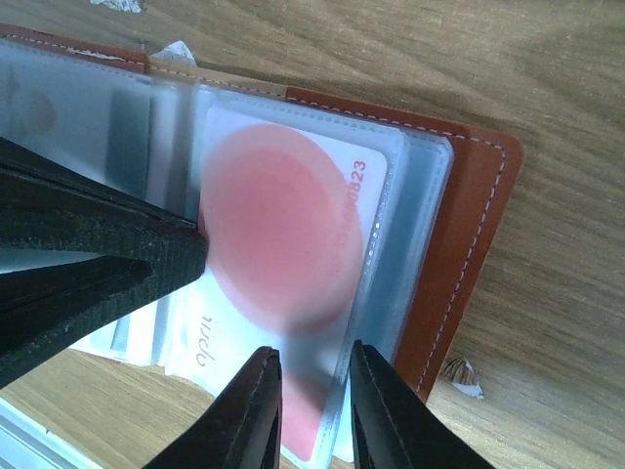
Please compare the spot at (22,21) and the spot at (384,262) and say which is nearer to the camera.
the spot at (384,262)
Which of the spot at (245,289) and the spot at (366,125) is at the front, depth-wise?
the spot at (366,125)
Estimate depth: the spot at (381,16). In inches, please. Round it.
approximately 4 inches
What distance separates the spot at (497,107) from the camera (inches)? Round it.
approximately 3 inches
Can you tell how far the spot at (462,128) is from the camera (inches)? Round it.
approximately 3 inches
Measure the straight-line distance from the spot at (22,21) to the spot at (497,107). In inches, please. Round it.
approximately 6 inches
